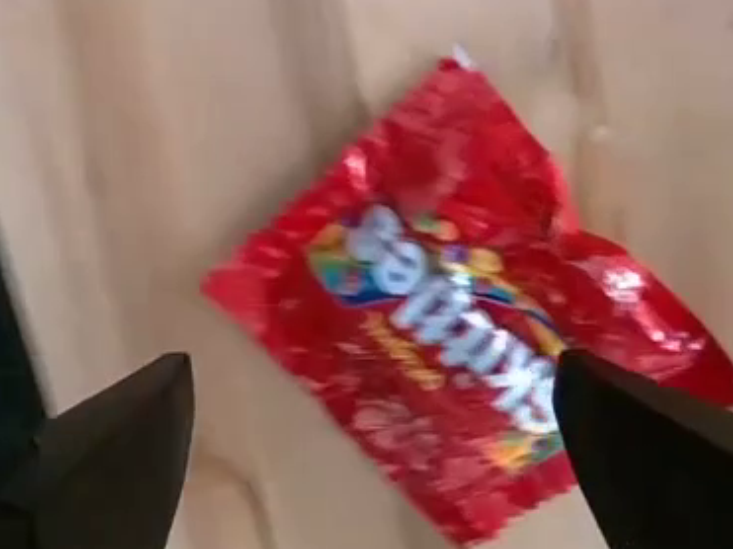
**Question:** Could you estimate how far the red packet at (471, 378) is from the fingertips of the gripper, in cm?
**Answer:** 3.0cm

